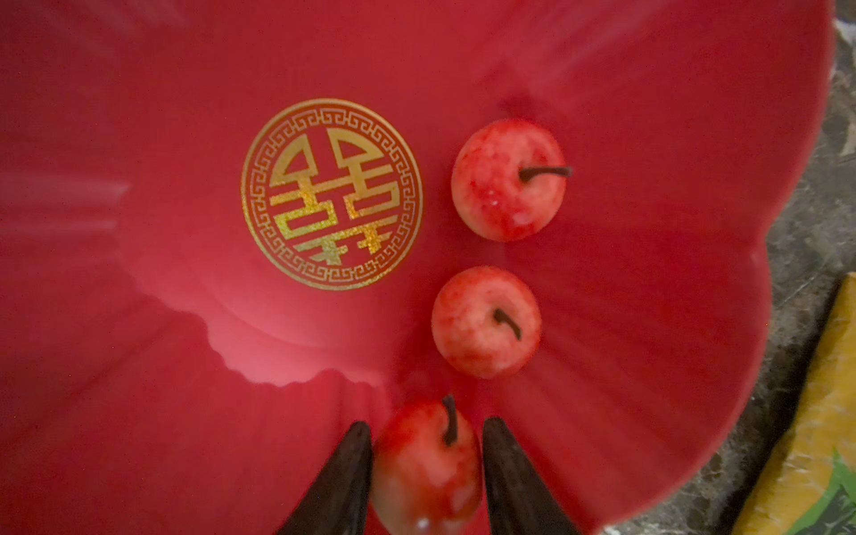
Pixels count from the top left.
Laterally, the red bowl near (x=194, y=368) lies away from the gripper tips by 0.08 meters left.
Laterally, the stemmed red fruit near (x=509, y=171) lies away from the gripper tips by 0.02 meters right.
The red bowl sits 0.10 meters from the camera.
From the viewpoint of this photo, the stemmed red fruit near (x=509, y=171) is 0.08 meters away.
In gripper coordinates, the vertical delta from the gripper's pointing axis to the stemmed red fruit near (x=509, y=171) is 0.07 meters up.
